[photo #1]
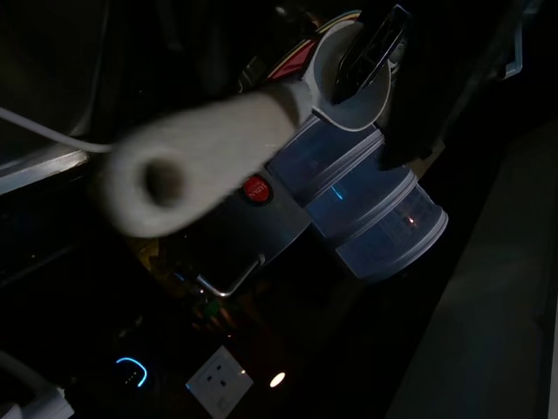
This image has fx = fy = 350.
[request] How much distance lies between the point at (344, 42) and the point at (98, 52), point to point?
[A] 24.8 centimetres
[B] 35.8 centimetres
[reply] A
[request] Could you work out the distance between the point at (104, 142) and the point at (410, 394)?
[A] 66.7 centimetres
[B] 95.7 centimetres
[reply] A
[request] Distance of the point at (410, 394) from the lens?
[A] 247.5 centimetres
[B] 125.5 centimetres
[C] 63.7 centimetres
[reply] C
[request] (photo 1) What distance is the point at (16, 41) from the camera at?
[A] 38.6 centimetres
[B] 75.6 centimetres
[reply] A
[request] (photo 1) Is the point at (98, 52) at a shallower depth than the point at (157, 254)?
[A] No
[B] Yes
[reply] B
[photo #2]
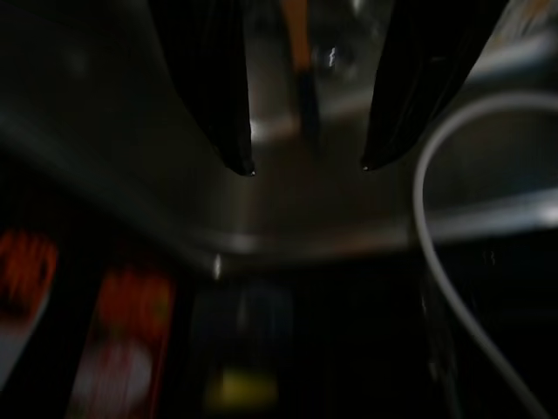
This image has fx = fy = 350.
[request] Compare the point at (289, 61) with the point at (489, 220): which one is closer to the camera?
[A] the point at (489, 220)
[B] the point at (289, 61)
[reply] A
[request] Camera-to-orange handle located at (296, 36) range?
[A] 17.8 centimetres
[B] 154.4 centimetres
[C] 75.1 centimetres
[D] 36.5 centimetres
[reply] D
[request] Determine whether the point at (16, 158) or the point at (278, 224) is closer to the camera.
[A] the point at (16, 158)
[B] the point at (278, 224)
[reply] A
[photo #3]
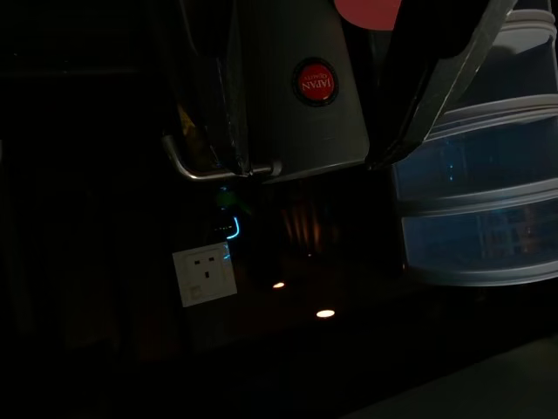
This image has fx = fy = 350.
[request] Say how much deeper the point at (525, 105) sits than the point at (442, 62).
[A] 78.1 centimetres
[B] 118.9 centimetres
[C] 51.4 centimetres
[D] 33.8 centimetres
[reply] D
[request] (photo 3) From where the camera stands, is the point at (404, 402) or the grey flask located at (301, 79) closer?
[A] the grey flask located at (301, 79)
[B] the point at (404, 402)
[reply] A
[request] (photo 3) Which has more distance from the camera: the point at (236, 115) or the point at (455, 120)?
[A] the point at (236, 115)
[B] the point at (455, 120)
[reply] B
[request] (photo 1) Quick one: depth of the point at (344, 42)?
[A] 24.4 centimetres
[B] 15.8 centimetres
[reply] A
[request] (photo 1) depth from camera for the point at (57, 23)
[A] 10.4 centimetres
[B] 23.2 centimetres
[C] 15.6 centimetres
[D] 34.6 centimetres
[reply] D
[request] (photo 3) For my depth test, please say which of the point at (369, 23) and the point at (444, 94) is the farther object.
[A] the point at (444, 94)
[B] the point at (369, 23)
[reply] B
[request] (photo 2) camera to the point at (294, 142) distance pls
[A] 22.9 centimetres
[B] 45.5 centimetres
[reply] B
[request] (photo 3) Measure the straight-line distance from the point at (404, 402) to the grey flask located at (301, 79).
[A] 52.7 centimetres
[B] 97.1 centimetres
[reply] A
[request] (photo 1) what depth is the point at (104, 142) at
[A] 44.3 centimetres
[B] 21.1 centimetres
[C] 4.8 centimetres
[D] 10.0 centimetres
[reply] A
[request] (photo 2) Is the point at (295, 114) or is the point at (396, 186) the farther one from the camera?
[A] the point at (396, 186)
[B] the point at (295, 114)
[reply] B
